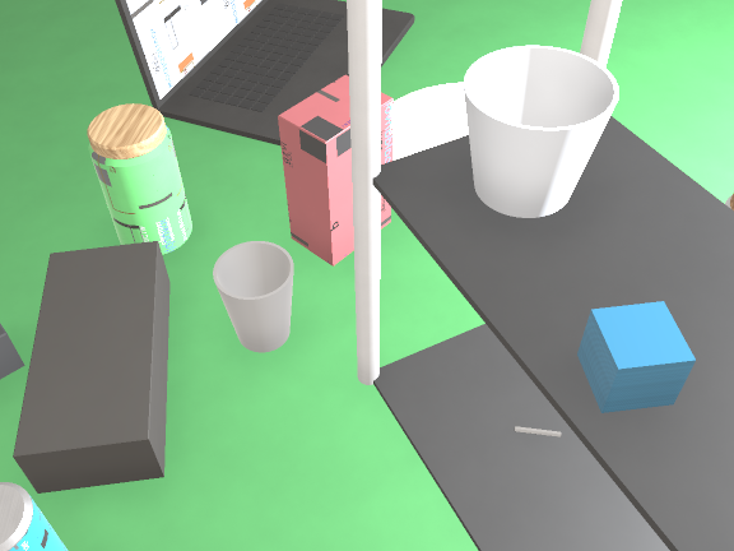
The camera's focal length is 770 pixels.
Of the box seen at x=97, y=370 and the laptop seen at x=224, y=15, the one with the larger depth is the laptop.
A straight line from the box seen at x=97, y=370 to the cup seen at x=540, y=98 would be 0.415 metres long.
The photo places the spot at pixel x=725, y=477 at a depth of 0.372 metres.
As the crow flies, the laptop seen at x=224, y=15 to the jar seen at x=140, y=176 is 0.444 metres.
